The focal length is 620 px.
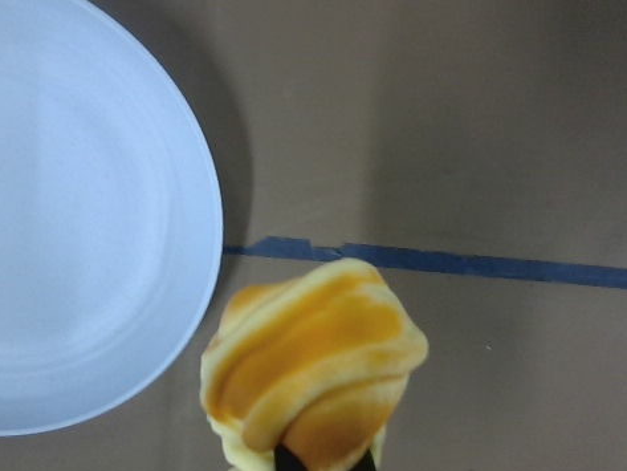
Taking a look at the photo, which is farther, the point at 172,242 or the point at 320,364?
the point at 172,242

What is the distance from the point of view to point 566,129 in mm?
286

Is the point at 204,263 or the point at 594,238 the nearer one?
the point at 204,263

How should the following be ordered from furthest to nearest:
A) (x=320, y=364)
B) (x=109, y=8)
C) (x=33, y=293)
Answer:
(x=33, y=293), (x=109, y=8), (x=320, y=364)

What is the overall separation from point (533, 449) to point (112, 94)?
0.27m

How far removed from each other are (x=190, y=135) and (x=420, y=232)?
4.52 inches

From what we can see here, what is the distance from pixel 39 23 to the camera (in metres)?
0.25

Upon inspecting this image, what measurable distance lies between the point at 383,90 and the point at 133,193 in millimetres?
120

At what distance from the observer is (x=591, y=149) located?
0.29m

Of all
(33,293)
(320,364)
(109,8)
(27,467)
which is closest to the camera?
(320,364)

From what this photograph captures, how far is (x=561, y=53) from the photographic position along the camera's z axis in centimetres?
27.9

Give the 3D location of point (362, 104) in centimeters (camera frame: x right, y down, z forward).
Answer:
(2.1, -5.8, 27.5)

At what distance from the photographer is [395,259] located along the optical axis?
292 mm

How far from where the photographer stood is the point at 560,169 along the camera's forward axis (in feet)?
0.95

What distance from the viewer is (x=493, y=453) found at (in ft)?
1.05

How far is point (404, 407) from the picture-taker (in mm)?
310

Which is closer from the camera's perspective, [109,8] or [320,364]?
[320,364]

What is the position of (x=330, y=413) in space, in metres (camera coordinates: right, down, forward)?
(0.004, 0.041, 0.141)

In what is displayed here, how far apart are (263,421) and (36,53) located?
19.4cm

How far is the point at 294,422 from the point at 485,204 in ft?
0.59

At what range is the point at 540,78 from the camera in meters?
0.28

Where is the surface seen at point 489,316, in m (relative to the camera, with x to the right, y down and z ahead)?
(0.085, 0.039, 0.304)

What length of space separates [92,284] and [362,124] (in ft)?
0.47
